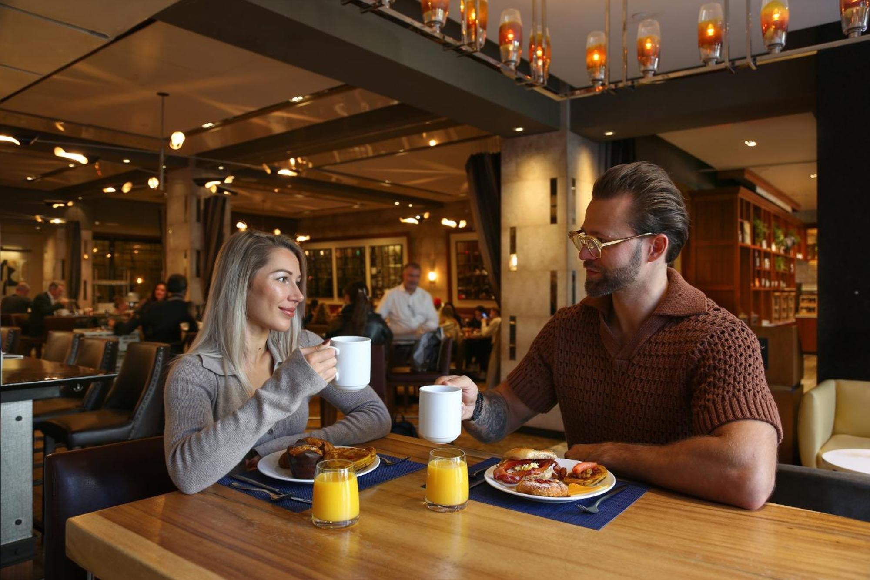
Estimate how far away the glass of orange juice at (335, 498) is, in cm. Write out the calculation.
Edge pixels: (335, 459), (335, 528)
True size ≈ 13.1 cm
Size in the image = 528 − 459 = 69 px
Focal length ≈ 610 px
Distance = focal length × true size / size in the image = 610 × 13.1 / 69 = 115.8 cm
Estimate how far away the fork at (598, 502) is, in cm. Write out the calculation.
Edge pixels: (578, 508), (628, 485)
True size ≈ 11.2 cm
Size in the image = √((628 − 578)² + (508 − 485)²) = 55 px
Distance = focal length × true size / size in the image = 610 × 11.2 / 55 = 124.2 cm
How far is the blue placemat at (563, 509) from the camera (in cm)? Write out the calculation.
Edge pixels: (469, 468), (638, 499)
True size ≈ 36.1 cm
Size in the image = √((638 − 469)² + (499 − 468)²) = 172 px
Distance = focal length × true size / size in the image = 610 × 36.1 / 172 = 128.0 cm
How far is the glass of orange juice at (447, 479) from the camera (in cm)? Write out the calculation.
Edge pixels: (447, 447), (447, 511)
True size ≈ 13.3 cm
Size in the image = 511 − 447 = 64 px
Distance = focal length × true size / size in the image = 610 × 13.3 / 64 = 126.8 cm
